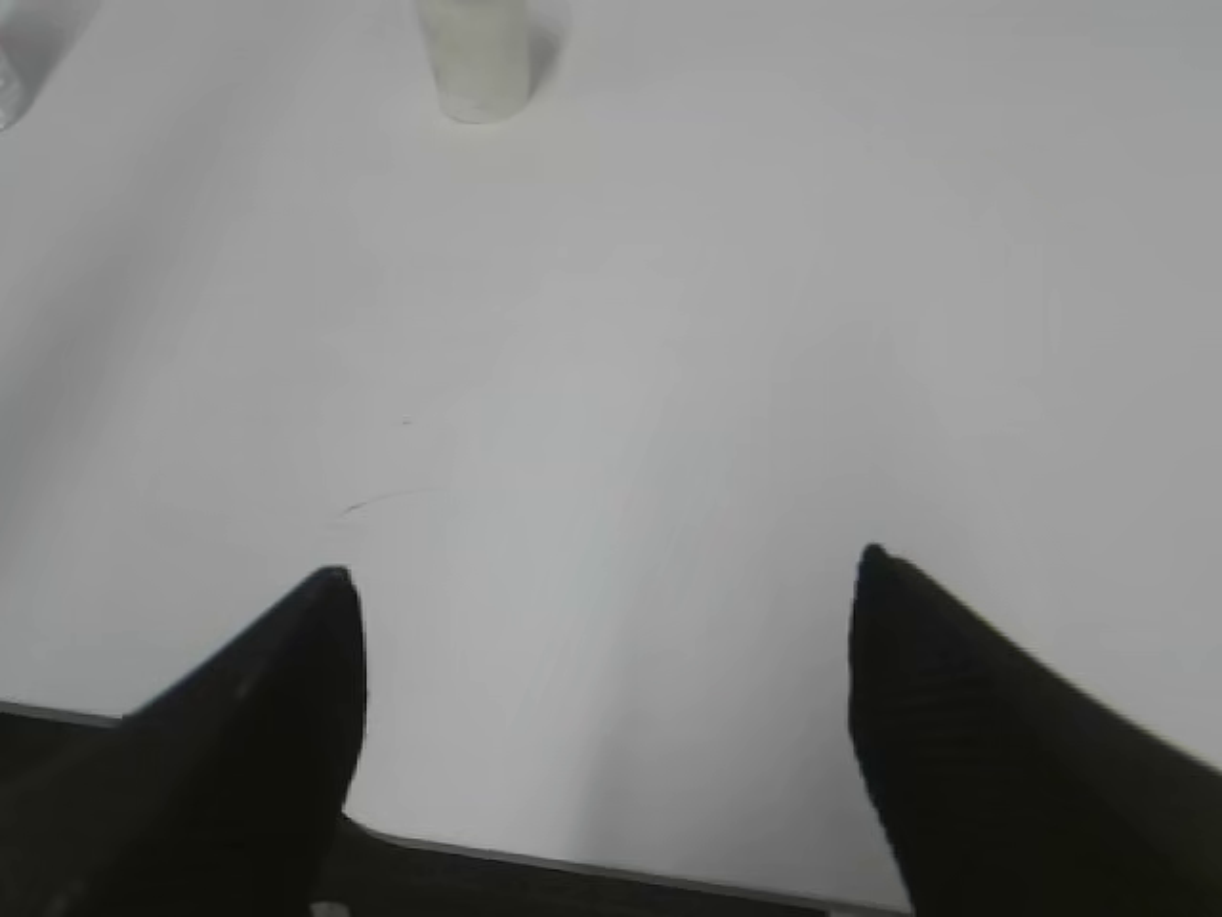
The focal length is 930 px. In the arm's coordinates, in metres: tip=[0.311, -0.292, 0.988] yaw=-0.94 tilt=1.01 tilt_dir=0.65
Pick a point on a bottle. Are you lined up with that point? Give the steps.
Bottle: at (478, 39)
Going straight down, the gripper lands at: (612, 876)
Offset right in the picture ~ -0.063 m
Offset up in the picture ~ 0.387 m
Picture right, in the arm's axes = (cos(yaw), sin(yaw)) = (cos(-0.94), sin(-0.94)) = (0.590, -0.808)
Picture up, in the arm's axes = (-sin(yaw), cos(yaw)) = (0.808, 0.590)
Move = offset right * picture right + offset up * picture up = -0.063 * (0.590, -0.808) + 0.387 * (0.808, 0.590) = (0.276, 0.279) m
New position = tip + move = (0.311, -0.292) + (0.276, 0.279) = (0.587, -0.013) m
Distance to move = sqrt(0.276**2 + 0.279**2) = 0.392 m
Lined up (within 0.02 m)? 0.392 >= 0.02, so no
